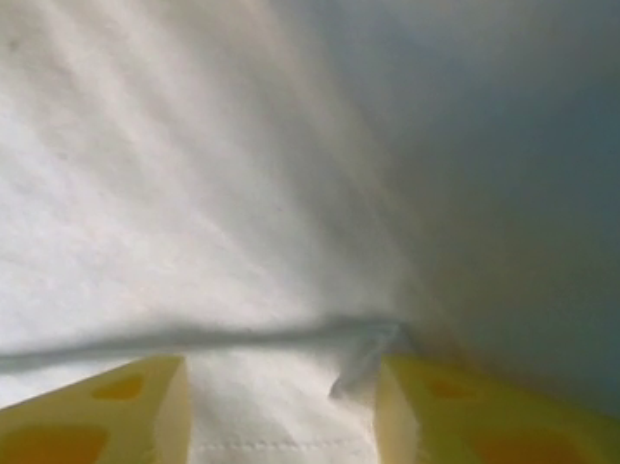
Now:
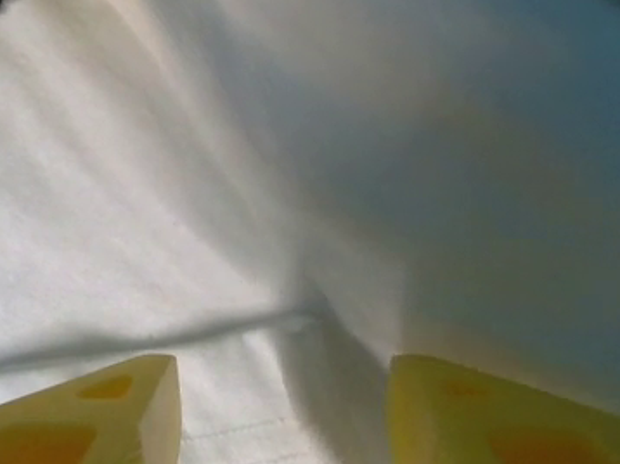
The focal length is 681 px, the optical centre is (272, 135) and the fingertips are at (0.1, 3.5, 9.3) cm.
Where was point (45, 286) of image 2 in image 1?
[135, 270]
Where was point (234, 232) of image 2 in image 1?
[345, 220]
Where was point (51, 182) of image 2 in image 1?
[140, 159]
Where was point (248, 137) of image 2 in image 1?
[362, 110]
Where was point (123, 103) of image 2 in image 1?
[219, 70]
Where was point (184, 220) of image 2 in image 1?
[287, 206]
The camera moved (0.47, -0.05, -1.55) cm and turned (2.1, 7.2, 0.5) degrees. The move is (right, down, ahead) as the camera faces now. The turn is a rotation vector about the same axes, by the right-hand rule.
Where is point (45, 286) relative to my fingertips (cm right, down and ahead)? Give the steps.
Match in image 1: (135, 270)
Lens distortion: small, but there's too little parallax to triangulate reliably
Depth: about 14.6 cm
Right of the camera = (x - centre x) * depth / focal length = (45 - 272) * 14.6 / 681 = -4.9 cm
Down from the camera = (y - centre y) * depth / focal length = (286 - 135) * 14.6 / 681 = 3.2 cm
From the fingertips = (right, down, depth) - fingertips = (-4.9, 3.2, 14.6) - (0.1, 3.5, 9.3) = (-5.0, -0.3, 5.3) cm
Is that point where the fingertips would close? no
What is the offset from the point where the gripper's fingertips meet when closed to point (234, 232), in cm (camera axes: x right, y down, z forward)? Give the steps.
Match in image 1: (345, 220)
Lens distortion: small
Corrected for the turn = (345, 220) rotated by (-2.1, -7.2, -0.5) degrees = (260, 245)
Parallax in x = 260 - 234 = 26 px
Pixels from centre = 260 - 272 = -12 px
Depth = (focal length * move right - pixels from centre * move ahead) / parallax = (681 * 0.47 - (-12) * (-1.55)) / 26 = (320.07 - 18.6) / 26 = 301.47 / 26 = 11.6 cm
Right of the camera = (x - centre x) * depth / focal length = (234 - 272) * 11.6 / 681 = -0.6 cm
Down from the camera = (y - centre y) * depth / focal length = (232 - 135) * 11.6 / 681 = 1.7 cm
From the fingertips = (right, down, depth) - fingertips = (-0.6, 1.7, 11.6) - (0.1, 3.5, 9.3) = (-0.7, -1.8, 2.3) cm
Is that point where the fingertips would close? no
